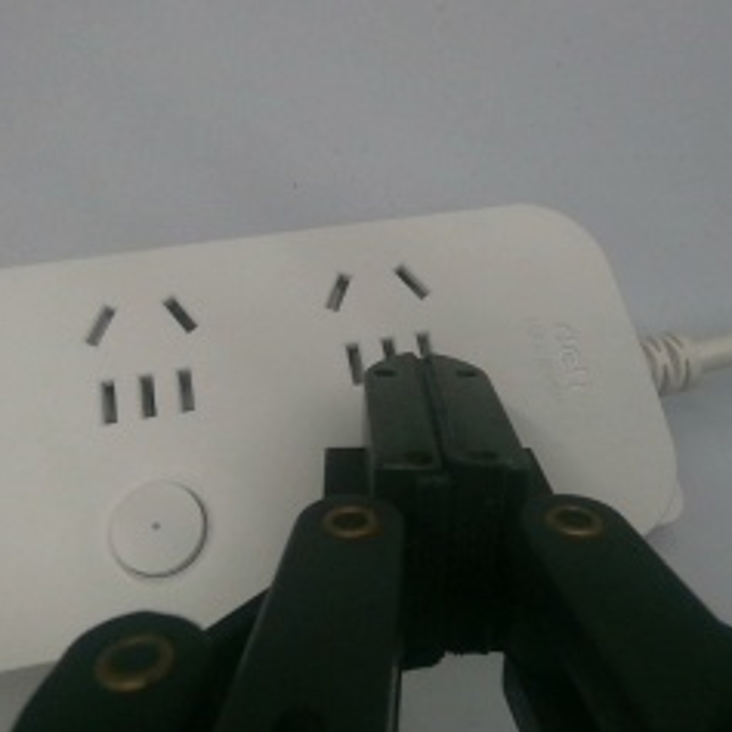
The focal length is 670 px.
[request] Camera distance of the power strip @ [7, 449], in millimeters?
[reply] Around 106 mm
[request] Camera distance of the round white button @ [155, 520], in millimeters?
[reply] Around 103 mm
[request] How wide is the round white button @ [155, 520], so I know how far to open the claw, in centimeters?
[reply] Around 1.4 cm
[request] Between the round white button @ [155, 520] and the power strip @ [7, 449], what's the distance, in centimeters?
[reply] Around 2.7 cm
